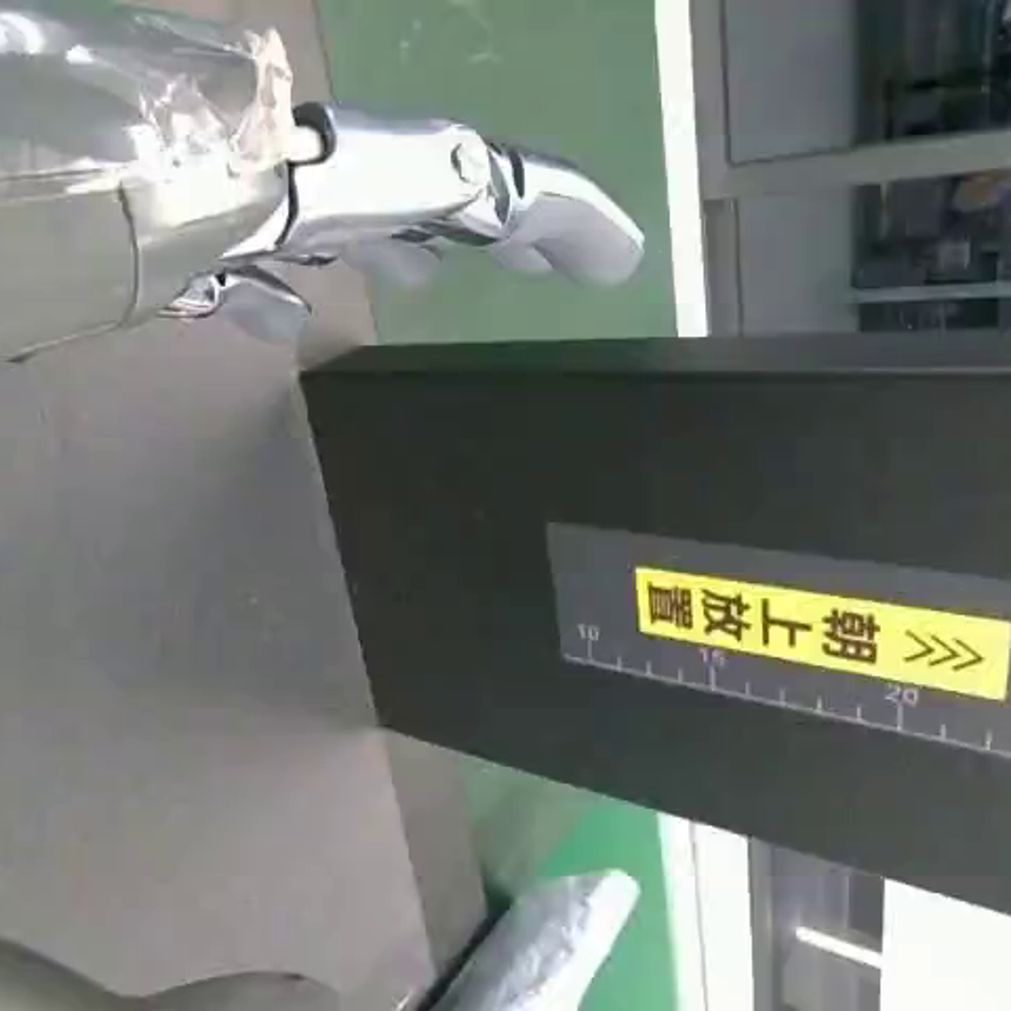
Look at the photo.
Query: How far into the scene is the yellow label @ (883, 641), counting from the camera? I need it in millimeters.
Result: approx. 225 mm
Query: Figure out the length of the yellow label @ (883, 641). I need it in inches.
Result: approx. 3.7 in
